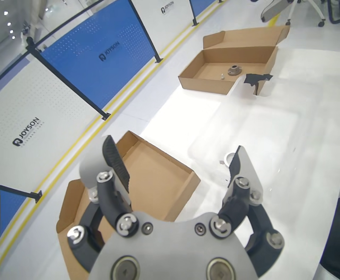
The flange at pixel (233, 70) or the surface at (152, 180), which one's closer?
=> the surface at (152, 180)
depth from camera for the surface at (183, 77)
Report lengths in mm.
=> 569 mm
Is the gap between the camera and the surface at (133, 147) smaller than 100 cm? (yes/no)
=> yes
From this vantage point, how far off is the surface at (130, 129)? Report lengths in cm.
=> 159.1 cm
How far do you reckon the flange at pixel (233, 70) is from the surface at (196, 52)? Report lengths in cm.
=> 179.4 cm
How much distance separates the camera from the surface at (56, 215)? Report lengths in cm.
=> 126.5 cm
